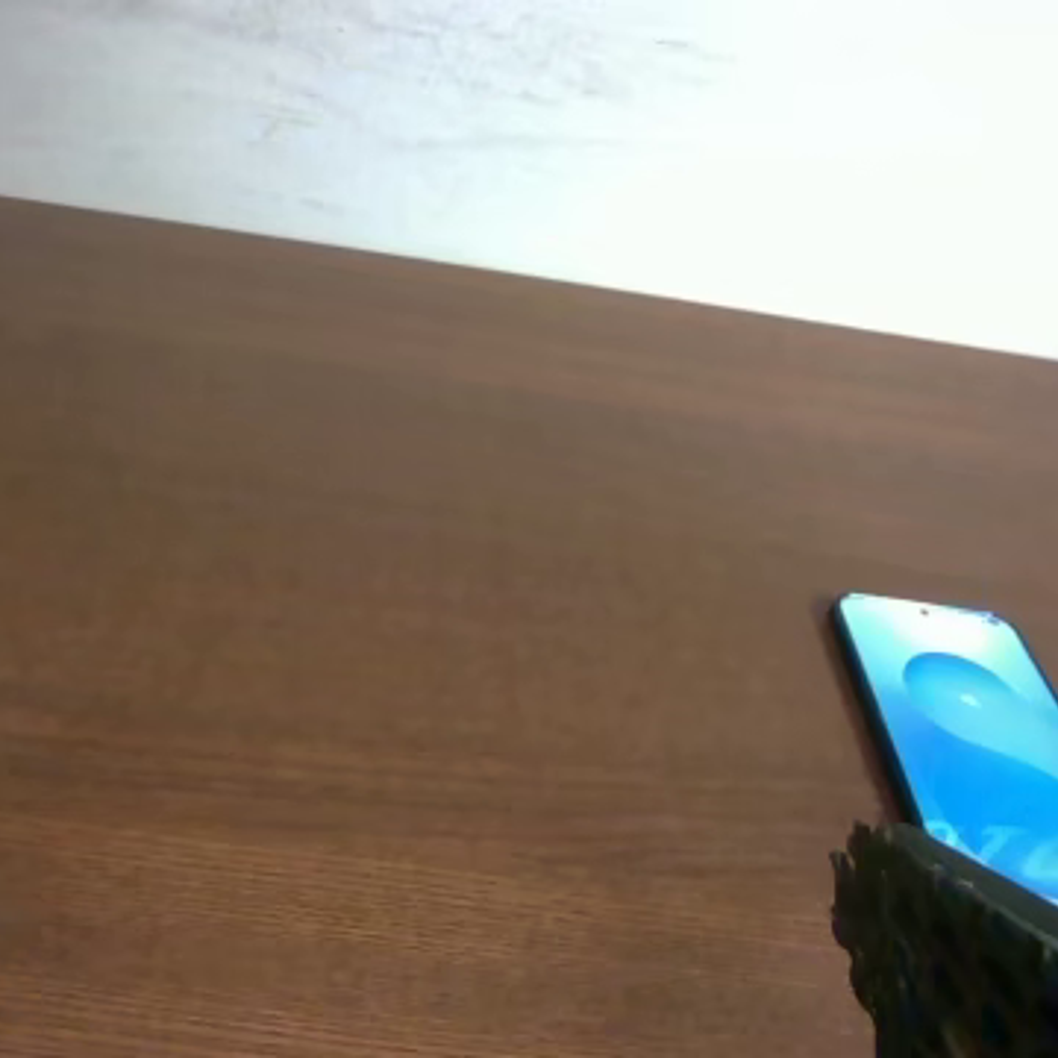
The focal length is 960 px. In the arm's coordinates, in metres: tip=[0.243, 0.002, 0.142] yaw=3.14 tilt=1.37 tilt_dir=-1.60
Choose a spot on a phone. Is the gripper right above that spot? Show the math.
Phone: at (994, 774)
Going straight down, the gripper lands: below the picture
Offset right in the picture ≈ 0.219 m
Offset up in the picture ≈ 0.148 m
Picture right, in the arm's axes = (cos(yaw), sin(yaw)) = (cos(3.14), sin(3.14)) = (-1.000, 0.002)
Picture up, in the arm's axes = (-sin(yaw), cos(yaw)) = (-0.002, -1.000)
Move = offset right × picture right + offset up × picture up = 0.219 × (-1.000, 0.002) + 0.148 × (-0.002, -1.000) = (-0.219, -0.148) m
New position = tip + move = (0.243, 0.002) + (-0.219, -0.148) = (0.024, -0.146) m
Distance to move = √((-0.219)² + (-0.148)²) = 0.264 m
Lined up (within 0.02 m)? 0.264 ≥ 0.02, so no
